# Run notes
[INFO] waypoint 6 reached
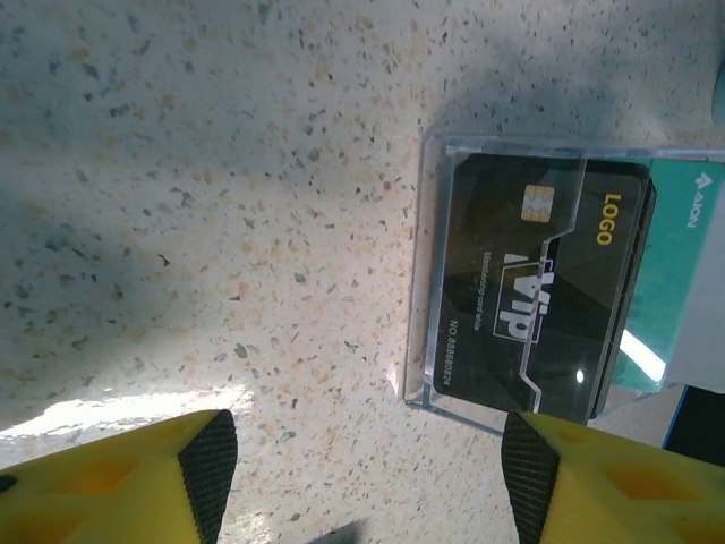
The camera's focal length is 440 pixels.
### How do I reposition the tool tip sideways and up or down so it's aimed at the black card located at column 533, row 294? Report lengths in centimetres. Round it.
right by 5 / up by 0

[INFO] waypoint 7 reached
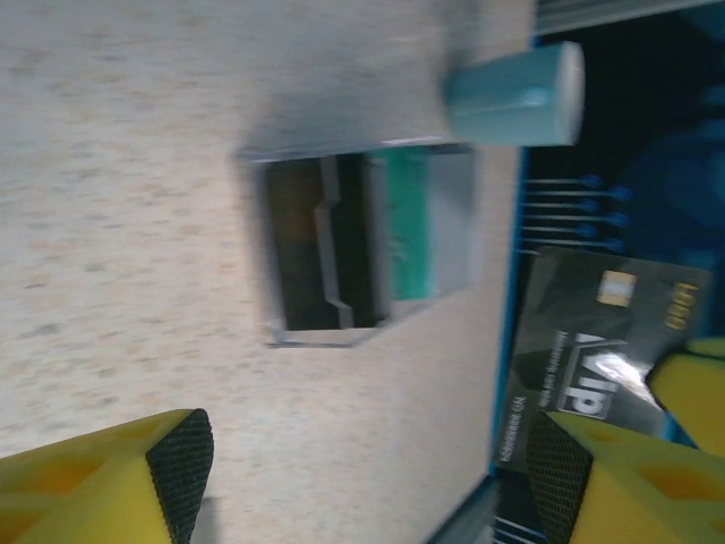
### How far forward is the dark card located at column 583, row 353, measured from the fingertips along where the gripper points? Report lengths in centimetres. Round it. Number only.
6

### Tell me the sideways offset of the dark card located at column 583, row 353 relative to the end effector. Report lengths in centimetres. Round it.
right by 7

